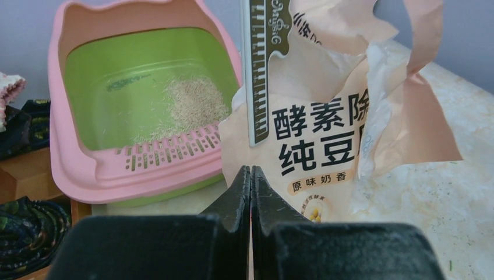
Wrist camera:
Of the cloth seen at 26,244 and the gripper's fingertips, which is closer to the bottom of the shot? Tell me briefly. The cloth seen at 26,244 is nearer the bottom of the shot than the gripper's fingertips.
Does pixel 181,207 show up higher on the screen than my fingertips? No.
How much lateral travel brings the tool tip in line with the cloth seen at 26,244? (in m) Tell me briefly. 0.029 m left.
